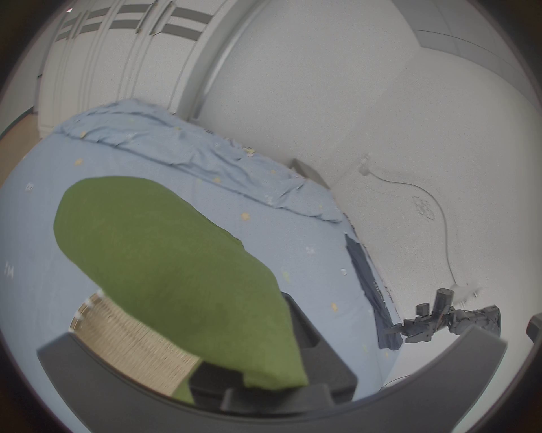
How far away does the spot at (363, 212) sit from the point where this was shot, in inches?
45.1 in
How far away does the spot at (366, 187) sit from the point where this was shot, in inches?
45.8 in
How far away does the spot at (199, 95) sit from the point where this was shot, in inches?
38.8 in
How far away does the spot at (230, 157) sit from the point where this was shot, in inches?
23.5 in
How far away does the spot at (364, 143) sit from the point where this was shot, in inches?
50.4 in
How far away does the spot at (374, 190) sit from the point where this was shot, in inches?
43.1 in
